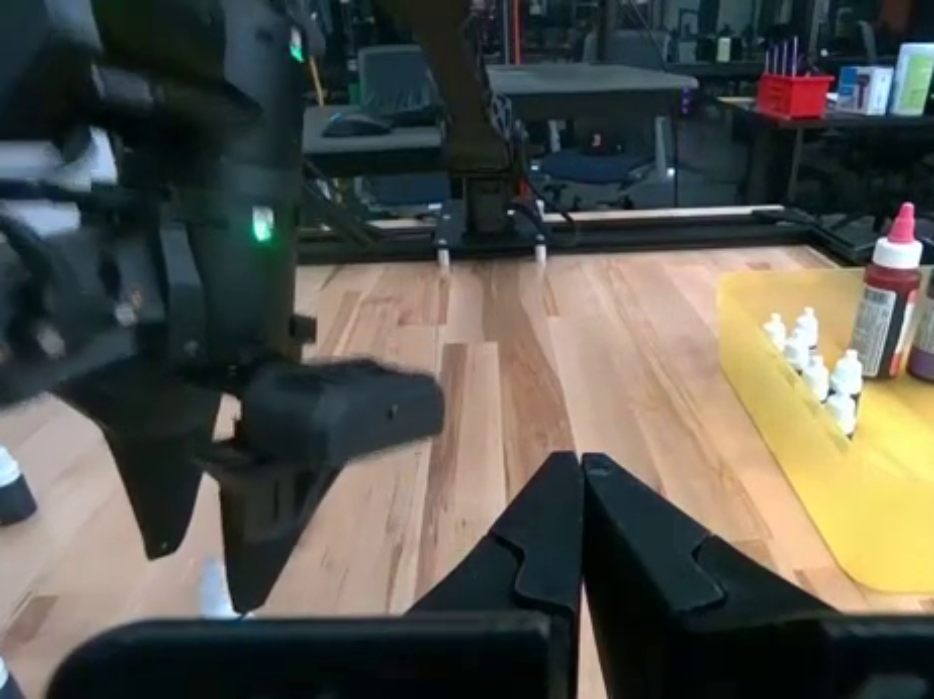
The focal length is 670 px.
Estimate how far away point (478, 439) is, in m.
0.410
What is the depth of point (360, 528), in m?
0.338
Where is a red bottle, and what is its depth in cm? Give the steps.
Pixel: (890, 281)
Edges: (870, 377), (909, 204)
Apparent size = √((909 - 870)² + (377 - 204)²) = 177 px
Real size ≈ 11.9 cm
Distance from the camera = focal length · real size / apparent size = 670 · 11.9 / 177 = 45.0 cm
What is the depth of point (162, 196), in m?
0.199
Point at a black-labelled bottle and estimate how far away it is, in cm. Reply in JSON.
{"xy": [1, 481], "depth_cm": 32.4}
